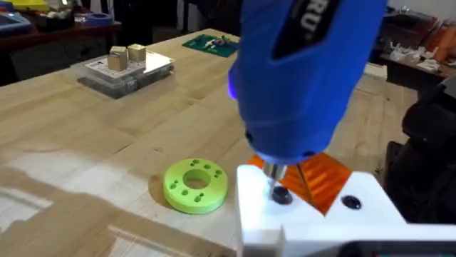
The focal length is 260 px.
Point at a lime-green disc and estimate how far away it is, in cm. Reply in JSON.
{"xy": [195, 200], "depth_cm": 33.0}
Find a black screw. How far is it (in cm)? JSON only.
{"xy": [350, 200], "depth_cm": 9.1}
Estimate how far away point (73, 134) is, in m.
0.421
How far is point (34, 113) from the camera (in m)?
0.450
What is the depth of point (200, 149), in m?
0.436
